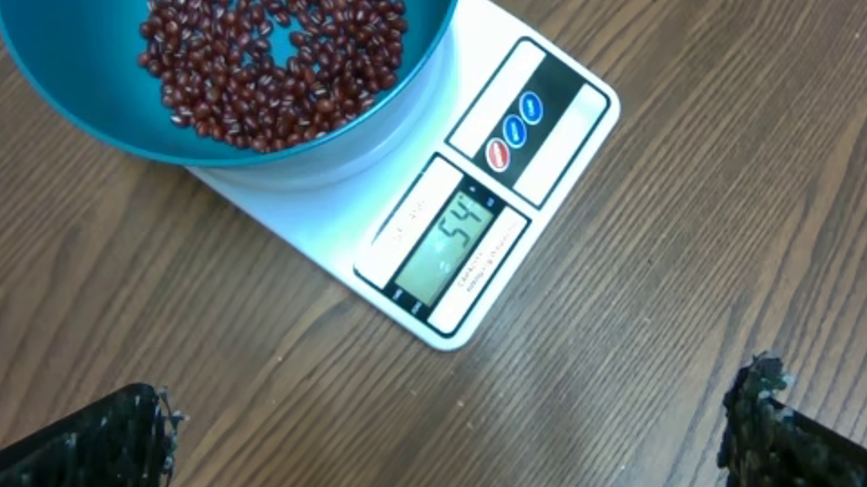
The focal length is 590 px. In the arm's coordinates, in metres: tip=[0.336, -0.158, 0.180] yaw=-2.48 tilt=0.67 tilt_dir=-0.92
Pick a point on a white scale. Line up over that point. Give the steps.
White scale: pixel (417, 203)
Going straight down, the gripper lands at: (447, 365)
Error right in the image ~ -0.014 m
Error up in the image ~ 0.073 m
Image right, in the arm's axes = (cos(yaw), sin(yaw)) = (cos(-2.48), sin(-2.48)) = (-0.789, -0.614)
Image up, in the arm's axes = (-sin(yaw), cos(yaw)) = (0.614, -0.789)
Move = error right * image right + error up * image up = -0.014 * (-0.789, -0.614) + 0.073 * (0.614, -0.789) = (0.056, -0.049) m
New position = tip + move = (0.336, -0.158) + (0.056, -0.049) = (0.392, -0.207) m
Distance to move = sqrt(0.056**2 + (-0.049)**2) = 0.074 m
Lined up to begin with (within 0.02 m)? 0.074 >= 0.02, so no
